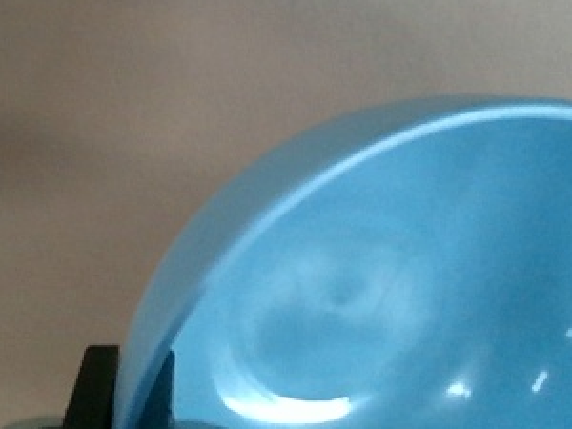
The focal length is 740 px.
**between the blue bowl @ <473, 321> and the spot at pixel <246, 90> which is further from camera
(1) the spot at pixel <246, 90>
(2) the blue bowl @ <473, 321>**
1

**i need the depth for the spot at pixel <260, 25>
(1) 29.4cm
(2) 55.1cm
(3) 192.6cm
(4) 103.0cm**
1

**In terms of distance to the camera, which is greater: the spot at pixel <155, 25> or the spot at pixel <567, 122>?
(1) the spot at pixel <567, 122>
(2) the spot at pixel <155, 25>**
2

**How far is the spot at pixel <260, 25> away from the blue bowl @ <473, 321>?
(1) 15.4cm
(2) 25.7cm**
1

